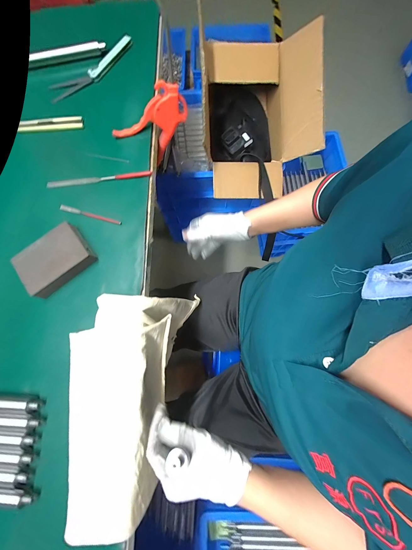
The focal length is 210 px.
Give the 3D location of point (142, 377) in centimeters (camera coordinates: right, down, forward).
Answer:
(-8.5, 13.7, 28.8)

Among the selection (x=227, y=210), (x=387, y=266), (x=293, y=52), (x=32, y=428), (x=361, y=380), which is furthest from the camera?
(x=227, y=210)

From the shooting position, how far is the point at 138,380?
288mm

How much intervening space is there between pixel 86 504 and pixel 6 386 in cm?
18.0

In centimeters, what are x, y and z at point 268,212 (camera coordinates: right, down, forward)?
(11.2, -11.2, 38.6)

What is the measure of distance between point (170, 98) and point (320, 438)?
0.458 m

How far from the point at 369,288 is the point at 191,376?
0.878m

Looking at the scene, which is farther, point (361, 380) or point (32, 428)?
point (32, 428)

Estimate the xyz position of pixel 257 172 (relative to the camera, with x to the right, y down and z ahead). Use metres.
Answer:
(0.134, -0.266, 0.560)

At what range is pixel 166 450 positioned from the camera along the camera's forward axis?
231 mm

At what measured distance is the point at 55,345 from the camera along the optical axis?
305mm

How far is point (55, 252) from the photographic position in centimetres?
30.7

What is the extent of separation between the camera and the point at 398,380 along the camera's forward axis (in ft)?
0.480

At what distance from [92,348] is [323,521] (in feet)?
1.099

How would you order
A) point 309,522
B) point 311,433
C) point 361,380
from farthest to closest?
point 309,522 > point 311,433 > point 361,380

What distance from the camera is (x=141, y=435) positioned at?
0.279m

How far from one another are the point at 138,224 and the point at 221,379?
1.254 ft

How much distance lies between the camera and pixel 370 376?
0.162 meters

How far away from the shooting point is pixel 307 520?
0.789 feet

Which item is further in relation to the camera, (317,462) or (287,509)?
(287,509)

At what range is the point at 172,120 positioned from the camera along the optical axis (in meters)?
0.352

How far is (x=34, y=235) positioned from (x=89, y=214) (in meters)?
0.104

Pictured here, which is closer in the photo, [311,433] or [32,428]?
[311,433]
